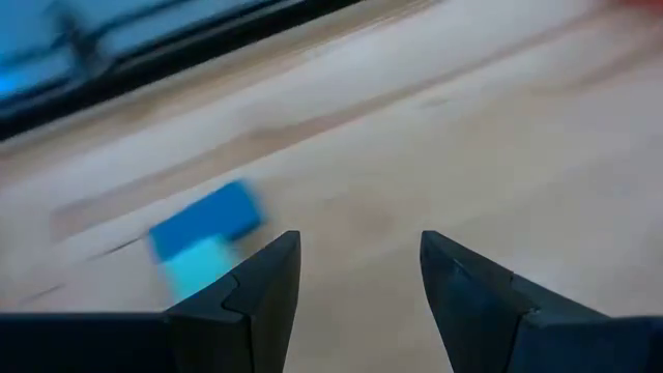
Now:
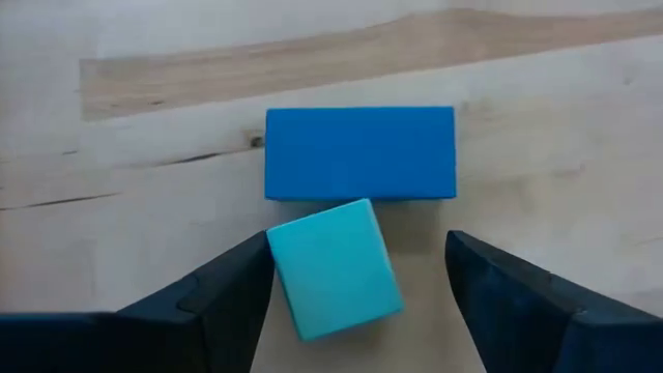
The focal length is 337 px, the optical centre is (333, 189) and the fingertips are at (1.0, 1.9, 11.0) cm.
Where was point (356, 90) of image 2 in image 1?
[209, 185]
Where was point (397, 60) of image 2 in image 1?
[228, 163]
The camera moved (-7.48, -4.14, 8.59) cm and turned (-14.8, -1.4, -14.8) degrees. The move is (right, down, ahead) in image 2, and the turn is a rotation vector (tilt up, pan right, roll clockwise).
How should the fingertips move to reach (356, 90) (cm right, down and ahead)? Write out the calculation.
In image 1: (209, 185)
Lens distortion: small
With the camera's turn undone = (209, 185) rotated by (14.8, 1.4, 14.8) degrees = (229, 65)
Shift in x = 229 − 356 = -127 px
Pixels from centre = 229 − 333 = -104 px
Depth = (focal length × move right − pixels from centre × move ahead) ÷ shift = (337 × (-7.48) − (-104) × 8.59) ÷ (-127) = (-2520.76 − (-893.36)) ÷ (-127) = -1627.4 ÷ (-127) = 12.8 cm
Right of the camera = (x − centre x) × depth ÷ focal length = (356 − 333) × 12.8 ÷ 337 = 0.9 cm
Down from the camera = (y − centre y) × depth ÷ focal length = (90 − 189) × 12.8 ÷ 337 = -3.8 cm
From the fingertips = (right, down, depth) − fingertips = (0.9, -3.8, 12.8) − (1.0, 1.9, 11.0) = (-0.1, -5.7, 1.8) cm
Would closing now pinch that exact spot? no
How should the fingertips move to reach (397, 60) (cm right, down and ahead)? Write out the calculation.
In image 1: (228, 163)
Lens distortion: small
With the camera's turn undone = (228, 163) rotated by (14.8, 1.4, 14.8) degrees = (253, 46)
Shift in x = 253 − 397 = -144 px
Pixels from centre = 253 − 333 = -80 px
Depth = (focal length × move right − pixels from centre × move ahead) ÷ shift = (337 × (-7.48) − (-80) × 8.59) ÷ (-144) = (-2520.76 − (-687.2)) ÷ (-144) = -1833.56 ÷ (-144) = 12.7 cm
Right of the camera = (x − centre x) × depth ÷ focal length = (397 − 333) × 12.7 ÷ 337 = 2.4 cm
Down from the camera = (y − centre y) × depth ÷ focal length = (60 − 189) × 12.7 ÷ 337 = -4.9 cm
From the fingertips = (right, down, depth) − fingertips = (2.4, -4.9, 12.7) − (1.0, 1.9, 11.0) = (1.4, -6.8, 1.7) cm
Would closing now pinch that exact spot? no
